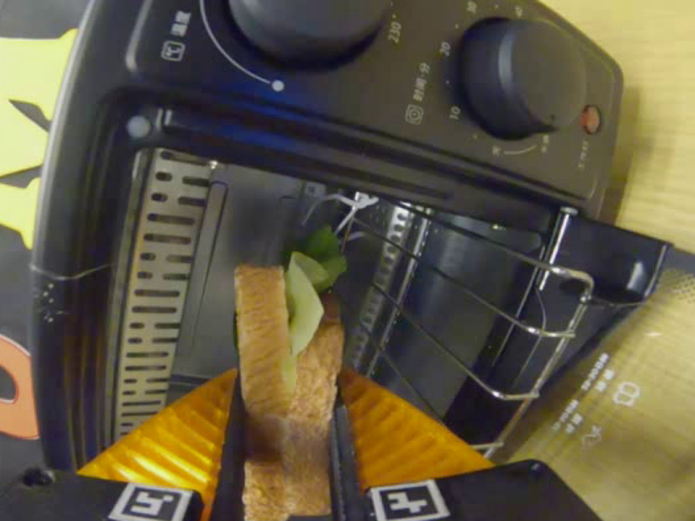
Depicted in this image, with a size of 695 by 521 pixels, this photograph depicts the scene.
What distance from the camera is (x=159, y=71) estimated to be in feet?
0.223

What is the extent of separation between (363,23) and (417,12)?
0.94 inches

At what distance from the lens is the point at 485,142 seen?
0.100 meters

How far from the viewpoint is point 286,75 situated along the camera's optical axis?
7.7 cm

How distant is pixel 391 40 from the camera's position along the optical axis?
8.2 cm

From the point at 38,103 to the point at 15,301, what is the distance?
353 mm

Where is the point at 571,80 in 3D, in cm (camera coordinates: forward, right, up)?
(9.0, 6.0, 5.0)

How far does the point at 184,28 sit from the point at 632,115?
18.7cm

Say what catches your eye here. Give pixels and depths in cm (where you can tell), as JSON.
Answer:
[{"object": "sandwich", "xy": [287, 357]}, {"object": "oven", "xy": [342, 108], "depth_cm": 8.4}]

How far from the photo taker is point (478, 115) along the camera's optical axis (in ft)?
0.313

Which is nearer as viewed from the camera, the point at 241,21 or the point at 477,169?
the point at 241,21

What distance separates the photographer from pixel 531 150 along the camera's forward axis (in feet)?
0.350

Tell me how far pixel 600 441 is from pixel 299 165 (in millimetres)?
171

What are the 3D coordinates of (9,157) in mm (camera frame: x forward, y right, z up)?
(470, -488, 162)

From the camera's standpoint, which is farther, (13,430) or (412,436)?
(13,430)

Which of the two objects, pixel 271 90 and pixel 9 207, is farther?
pixel 9 207

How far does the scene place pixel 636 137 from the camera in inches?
6.06

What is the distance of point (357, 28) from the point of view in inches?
2.66
